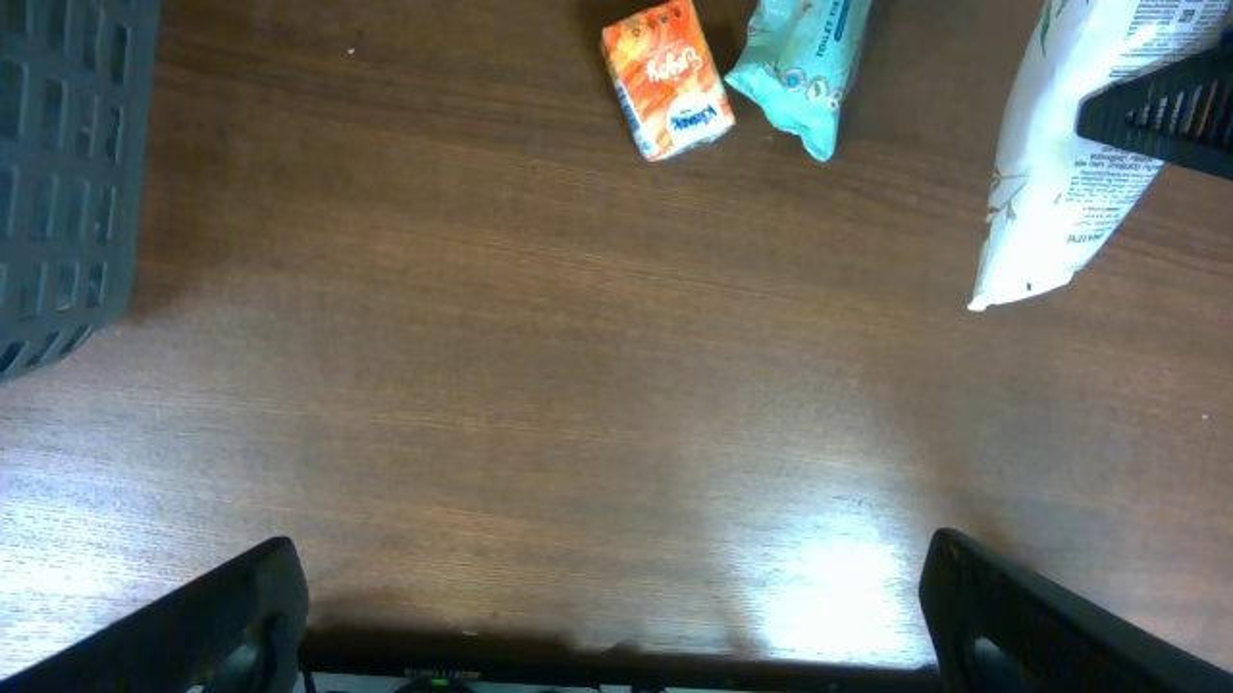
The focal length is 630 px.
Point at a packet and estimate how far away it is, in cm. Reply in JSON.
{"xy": [1068, 185], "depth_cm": 27.4}
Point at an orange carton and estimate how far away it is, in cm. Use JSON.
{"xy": [657, 54], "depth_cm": 34.0}
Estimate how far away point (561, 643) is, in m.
0.405
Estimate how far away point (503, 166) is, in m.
0.362
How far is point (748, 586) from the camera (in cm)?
42.1
